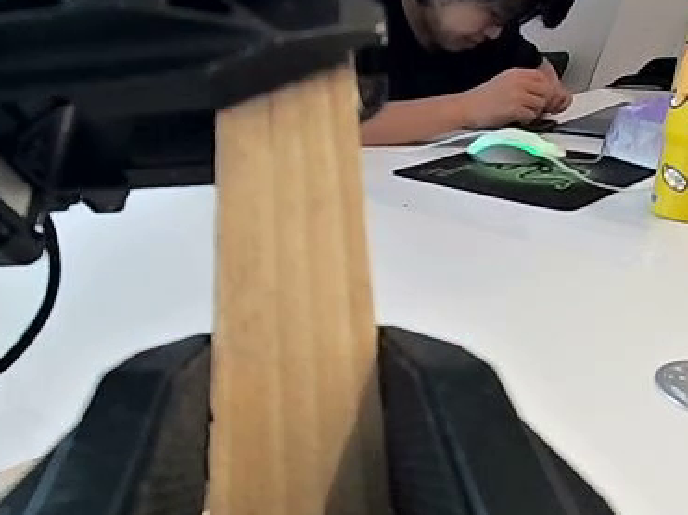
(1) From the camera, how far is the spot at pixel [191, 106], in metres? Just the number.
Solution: 0.10
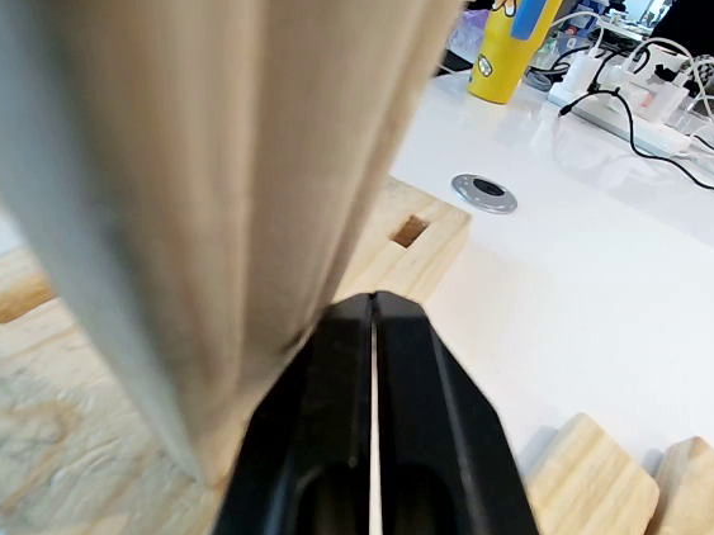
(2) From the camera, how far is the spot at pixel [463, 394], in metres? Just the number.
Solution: 0.07
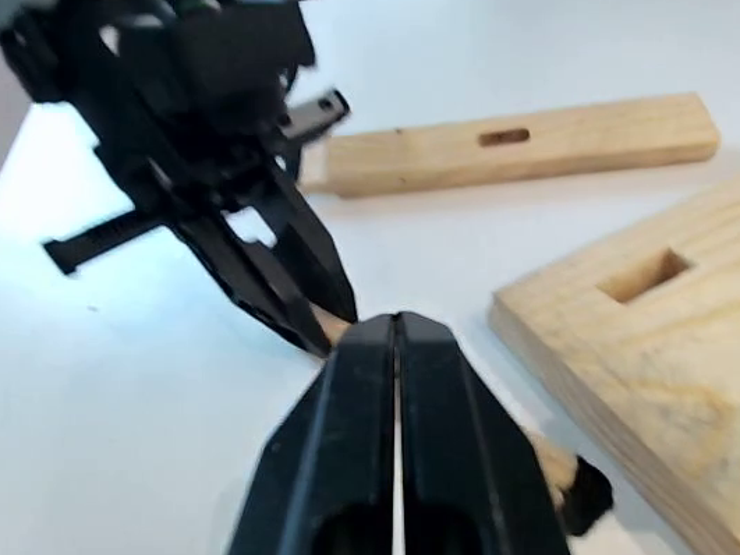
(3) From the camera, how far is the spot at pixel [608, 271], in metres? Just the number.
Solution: 0.16
